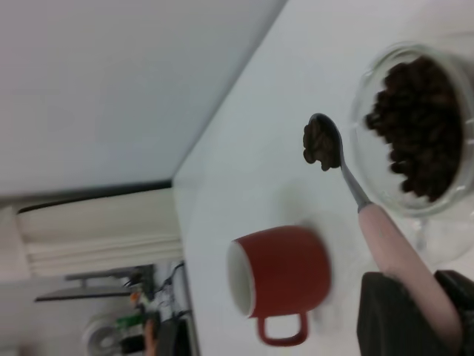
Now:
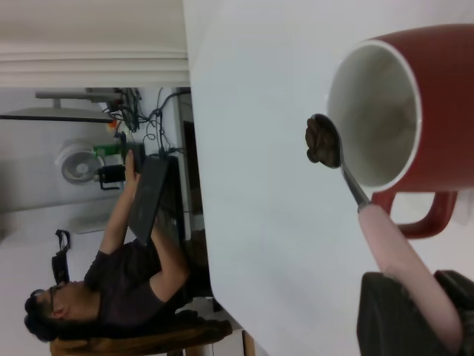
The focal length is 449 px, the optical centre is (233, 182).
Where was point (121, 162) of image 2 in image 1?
[141, 332]
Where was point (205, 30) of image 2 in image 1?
[188, 219]
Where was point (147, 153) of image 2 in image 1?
[162, 320]
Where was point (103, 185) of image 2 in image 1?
[126, 354]
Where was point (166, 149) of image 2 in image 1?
[176, 313]
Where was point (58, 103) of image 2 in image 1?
[85, 283]
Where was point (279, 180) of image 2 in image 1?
[240, 325]
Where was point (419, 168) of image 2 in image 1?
[256, 303]
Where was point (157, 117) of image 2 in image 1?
[168, 285]
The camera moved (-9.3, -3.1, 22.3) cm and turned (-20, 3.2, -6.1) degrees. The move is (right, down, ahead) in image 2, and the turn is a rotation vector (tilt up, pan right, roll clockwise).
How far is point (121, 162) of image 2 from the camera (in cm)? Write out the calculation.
In image 1: (141, 332)
Lens distortion: small
With the camera's turn undone = (141, 332) rotated by (20, -3.2, 6.1) degrees = (113, 160)
Disparity in x = 113 - 121 = -8 px, too small to triangulate
Depth by eye ~ 225.2 cm
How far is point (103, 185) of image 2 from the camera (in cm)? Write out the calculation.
In image 1: (126, 354)
Lens distortion: small
With the camera's turn undone = (126, 354) rotated by (20, -3.2, 6.1) degrees = (98, 178)
Disparity in y = 178 - 185 = -7 px, too small to triangulate
Depth by eye ~ 224.3 cm
